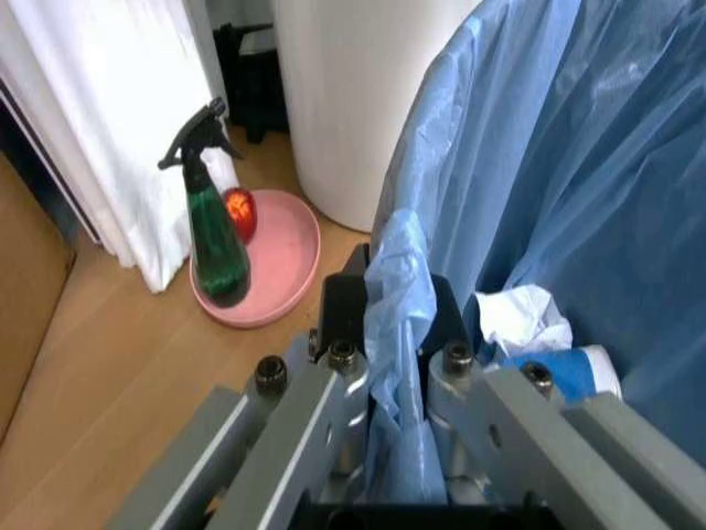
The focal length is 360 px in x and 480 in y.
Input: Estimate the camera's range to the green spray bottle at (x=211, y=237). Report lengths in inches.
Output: 19.1 inches
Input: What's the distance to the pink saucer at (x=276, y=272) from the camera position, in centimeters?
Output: 57.4 centimeters
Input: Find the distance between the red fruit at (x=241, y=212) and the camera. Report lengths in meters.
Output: 0.552 meters
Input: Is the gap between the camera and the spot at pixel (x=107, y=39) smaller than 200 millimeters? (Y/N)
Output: N
